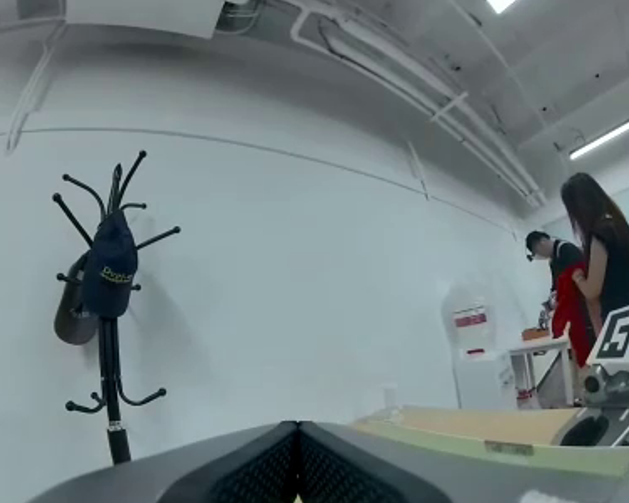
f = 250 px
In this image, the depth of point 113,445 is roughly 0.4 meters.
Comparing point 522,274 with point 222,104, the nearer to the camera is point 222,104.
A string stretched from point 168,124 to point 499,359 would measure 2.1 meters.
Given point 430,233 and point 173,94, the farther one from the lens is point 430,233.
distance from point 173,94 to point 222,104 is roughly 0.3 meters
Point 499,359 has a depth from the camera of 1.2 meters.
